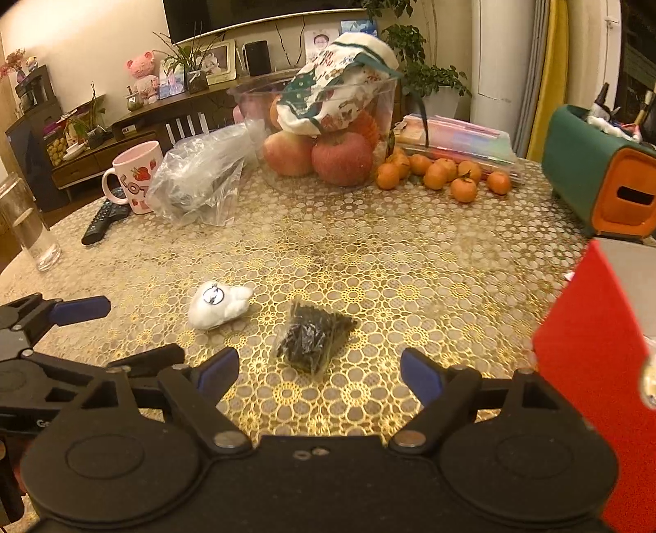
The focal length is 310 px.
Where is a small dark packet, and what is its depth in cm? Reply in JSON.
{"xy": [315, 333], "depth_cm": 20.0}
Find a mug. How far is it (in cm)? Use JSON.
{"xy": [137, 163], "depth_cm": 35.7}
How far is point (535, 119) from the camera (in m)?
0.981
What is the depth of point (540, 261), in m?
0.266
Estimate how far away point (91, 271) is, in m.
0.333
